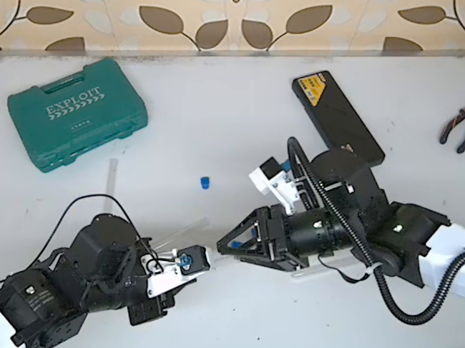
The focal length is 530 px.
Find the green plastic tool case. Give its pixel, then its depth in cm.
(59, 120), 104.8 cm
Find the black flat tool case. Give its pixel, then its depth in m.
(328, 109), 1.107 m
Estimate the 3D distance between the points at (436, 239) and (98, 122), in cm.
66.8
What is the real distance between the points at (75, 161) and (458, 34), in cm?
90.7
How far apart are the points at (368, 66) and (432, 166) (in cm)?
27.8
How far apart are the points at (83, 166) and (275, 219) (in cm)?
49.6
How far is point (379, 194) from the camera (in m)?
0.629
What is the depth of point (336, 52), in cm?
126.0
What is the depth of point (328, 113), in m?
1.105
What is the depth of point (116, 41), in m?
1.248
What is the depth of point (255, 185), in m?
0.741
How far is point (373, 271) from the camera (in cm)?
58.3
